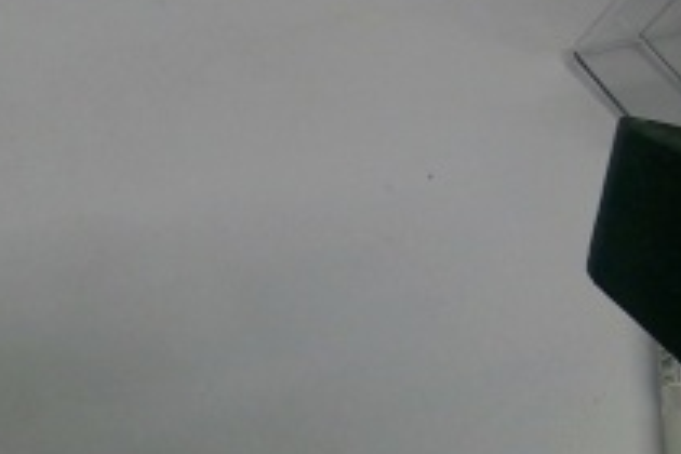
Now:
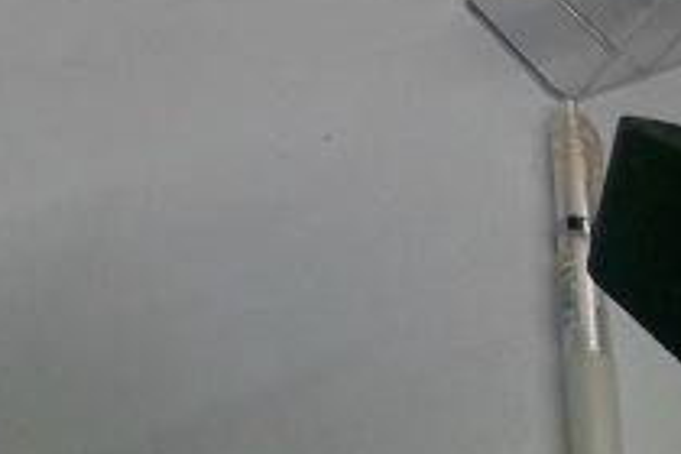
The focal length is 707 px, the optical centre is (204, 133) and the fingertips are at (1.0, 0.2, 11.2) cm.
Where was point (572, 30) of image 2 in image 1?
[674, 92]
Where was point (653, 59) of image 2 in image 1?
out of view
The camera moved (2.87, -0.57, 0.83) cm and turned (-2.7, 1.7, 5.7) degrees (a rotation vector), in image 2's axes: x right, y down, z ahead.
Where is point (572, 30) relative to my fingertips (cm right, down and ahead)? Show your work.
Same point in image 1: (674, 92)
Lens distortion: small
With the camera's turn undone = (674, 92) rotated by (2.7, -1.7, -5.7) degrees = (639, 15)
Parallax in x = 639 - 572 = 67 px
Pixels from centre = 639 - 204 = 435 px
Depth = (focal length · move right - pixels from centre · move ahead) / parallax = (707 · 2.87 - 435 · 0.83) / 67 = (2029.09 - 361.05) / 67 = 1668.04 / 67 = 24.9 cm
Right of the camera ≈ 13.1 cm
Down from the camera ≈ -3.7 cm
Offset = (right, down, depth) - fingertips = (13.1, -3.7, 24.9) - (1.0, 0.2, 11.2) = (12.1, -3.9, 13.7) cm
Between the fingers? no
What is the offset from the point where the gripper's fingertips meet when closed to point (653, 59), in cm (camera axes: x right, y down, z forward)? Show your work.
Same point in image 1: out of view, so can't triangulate
Depth ≈ 25.5 cm
Right of the camera ≈ 16.4 cm
Down from the camera ≈ -2.7 cm
Offset = (right, down, depth) - fingertips = (16.4, -2.7, 25.5) - (1.0, 0.2, 11.2) = (15.4, -2.9, 14.3) cm
Between the fingers? no
